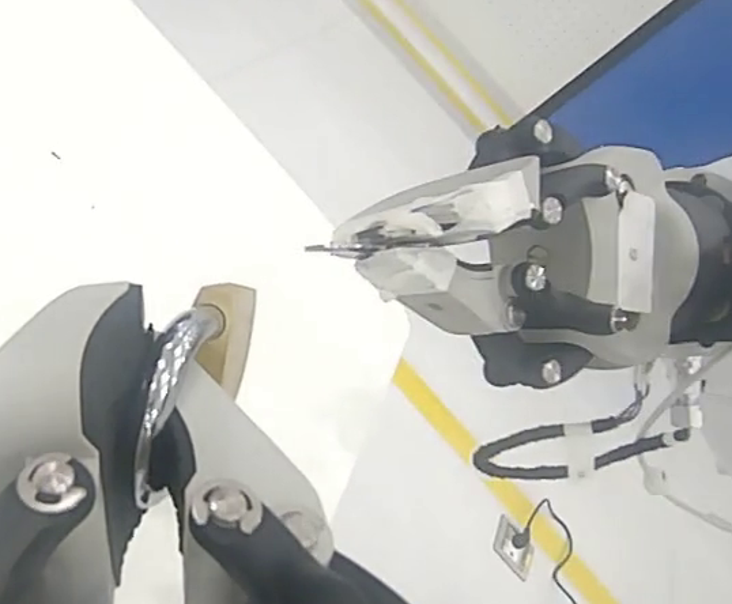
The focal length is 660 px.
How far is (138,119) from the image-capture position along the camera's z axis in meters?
0.517

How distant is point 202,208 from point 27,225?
0.165 metres

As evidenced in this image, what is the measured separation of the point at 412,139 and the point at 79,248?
2.303 m

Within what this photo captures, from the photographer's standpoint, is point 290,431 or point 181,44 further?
point 181,44

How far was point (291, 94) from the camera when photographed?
84.01 inches

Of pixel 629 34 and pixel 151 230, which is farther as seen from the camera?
pixel 629 34

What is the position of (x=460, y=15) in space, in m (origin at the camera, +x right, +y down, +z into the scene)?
(0.372, -1.174, 2.950)

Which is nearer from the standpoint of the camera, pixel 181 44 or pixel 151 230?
pixel 151 230

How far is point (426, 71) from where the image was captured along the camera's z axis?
10.208ft

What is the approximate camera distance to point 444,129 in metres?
2.874

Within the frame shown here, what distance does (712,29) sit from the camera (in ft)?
9.025

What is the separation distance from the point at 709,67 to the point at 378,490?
2181 millimetres

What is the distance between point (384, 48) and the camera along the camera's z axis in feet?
9.589

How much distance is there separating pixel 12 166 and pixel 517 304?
32.7 cm

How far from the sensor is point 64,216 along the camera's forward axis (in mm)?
411

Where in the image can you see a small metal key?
(338,248)

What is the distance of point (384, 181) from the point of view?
2257 mm

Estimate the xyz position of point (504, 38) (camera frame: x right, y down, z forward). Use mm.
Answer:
(538, -1062, 2951)
